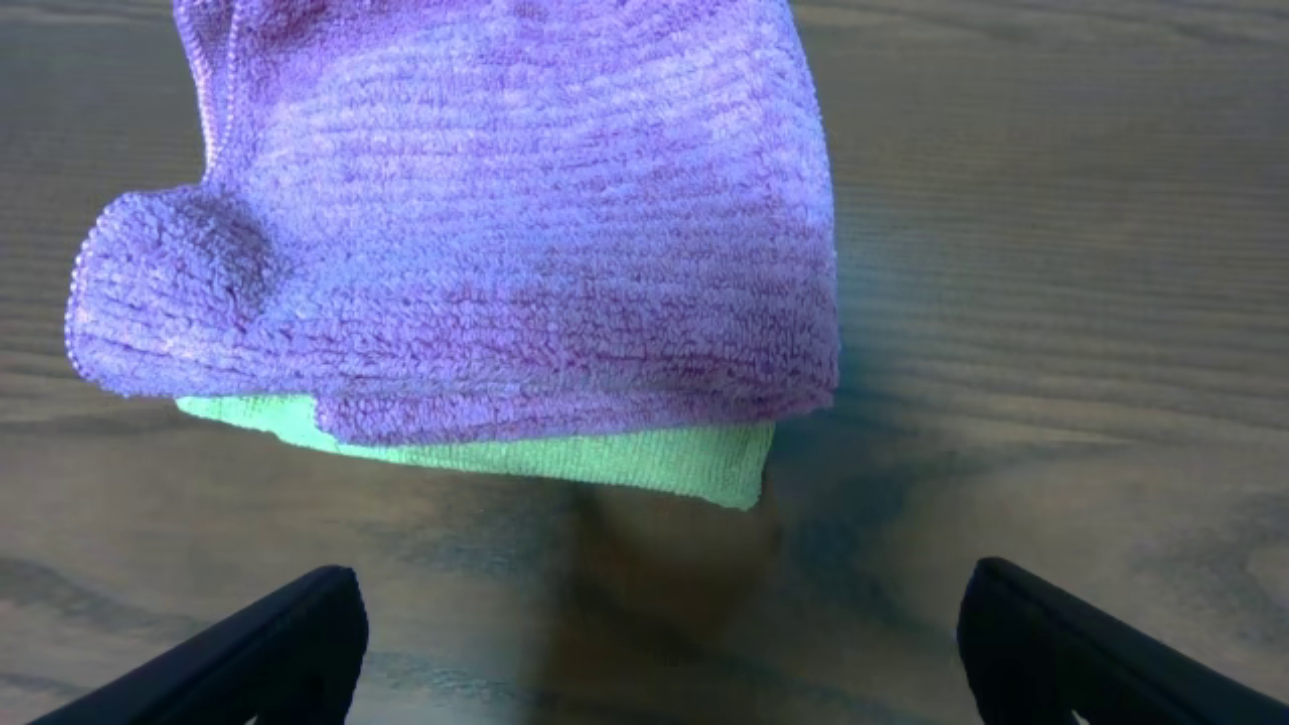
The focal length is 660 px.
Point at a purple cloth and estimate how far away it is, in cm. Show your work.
Location: (494, 242)
Endpoints: (99, 222), (832, 222)
Size in pixels = 832 − 99 = 733 px
True size ≈ 15.6 cm
Depth = focal length × true size / size in pixels = 660 × 15.6 / 733 = 14.0 cm
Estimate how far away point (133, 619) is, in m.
0.183
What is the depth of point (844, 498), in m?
0.193
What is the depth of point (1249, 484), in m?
0.192
